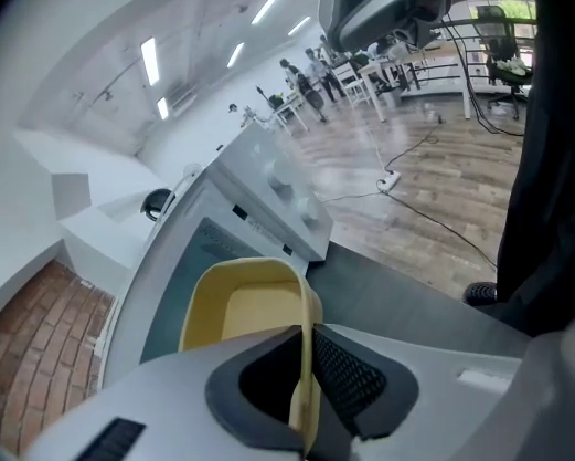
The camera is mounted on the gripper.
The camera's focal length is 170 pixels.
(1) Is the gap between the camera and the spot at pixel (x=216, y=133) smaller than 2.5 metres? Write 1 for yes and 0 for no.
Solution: 0
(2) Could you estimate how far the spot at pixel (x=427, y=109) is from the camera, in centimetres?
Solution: about 146.5 centimetres
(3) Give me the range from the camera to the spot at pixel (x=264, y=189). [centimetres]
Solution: about 21.5 centimetres
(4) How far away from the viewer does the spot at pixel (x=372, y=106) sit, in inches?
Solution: about 92.6 inches
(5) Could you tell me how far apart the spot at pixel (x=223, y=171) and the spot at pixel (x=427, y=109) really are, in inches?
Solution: about 107.1 inches
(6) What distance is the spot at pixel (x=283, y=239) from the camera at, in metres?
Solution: about 0.266 metres
